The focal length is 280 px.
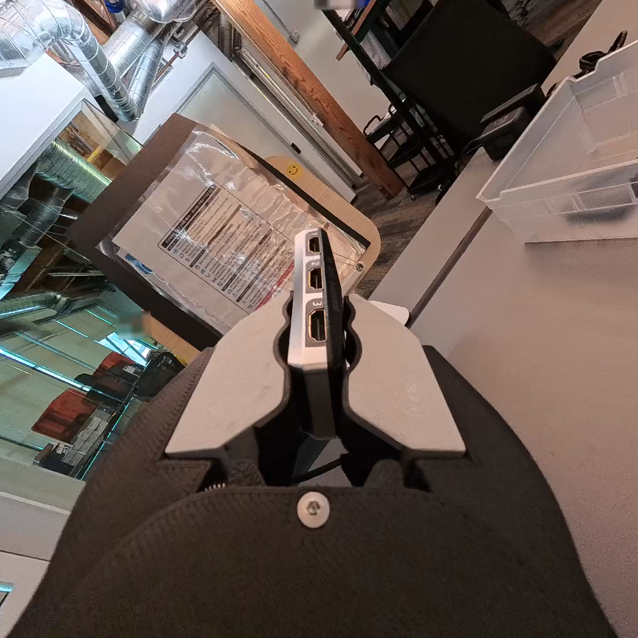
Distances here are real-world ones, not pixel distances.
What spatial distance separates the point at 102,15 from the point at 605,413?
442.3 cm

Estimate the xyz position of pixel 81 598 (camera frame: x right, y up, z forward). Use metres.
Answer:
(-0.034, -0.040, 0.040)

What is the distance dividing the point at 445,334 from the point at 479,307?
57mm

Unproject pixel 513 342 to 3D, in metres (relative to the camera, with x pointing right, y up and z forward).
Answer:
(0.222, -0.027, 0.316)

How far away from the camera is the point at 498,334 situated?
13.23 inches

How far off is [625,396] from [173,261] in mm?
514

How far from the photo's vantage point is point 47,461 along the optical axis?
2665 millimetres

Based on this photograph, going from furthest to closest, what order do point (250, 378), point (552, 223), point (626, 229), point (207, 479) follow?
1. point (552, 223)
2. point (626, 229)
3. point (250, 378)
4. point (207, 479)

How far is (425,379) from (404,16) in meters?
3.516

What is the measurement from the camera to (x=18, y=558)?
7.333 feet

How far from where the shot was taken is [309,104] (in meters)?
2.574

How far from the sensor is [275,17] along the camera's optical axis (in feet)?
13.083

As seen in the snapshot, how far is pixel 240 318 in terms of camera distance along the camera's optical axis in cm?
41.6

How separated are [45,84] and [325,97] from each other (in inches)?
82.15

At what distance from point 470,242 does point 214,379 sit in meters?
0.515

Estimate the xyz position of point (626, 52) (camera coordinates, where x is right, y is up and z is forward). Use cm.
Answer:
(35.3, 30.6, 31.2)

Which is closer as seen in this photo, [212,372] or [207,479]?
[207,479]

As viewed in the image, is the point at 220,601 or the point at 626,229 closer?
the point at 220,601

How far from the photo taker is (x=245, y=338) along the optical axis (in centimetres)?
9.8

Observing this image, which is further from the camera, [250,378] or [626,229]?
[626,229]

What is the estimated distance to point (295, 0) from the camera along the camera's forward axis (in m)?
3.967

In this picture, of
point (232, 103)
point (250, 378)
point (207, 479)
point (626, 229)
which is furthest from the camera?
point (232, 103)

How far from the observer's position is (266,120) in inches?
142.62
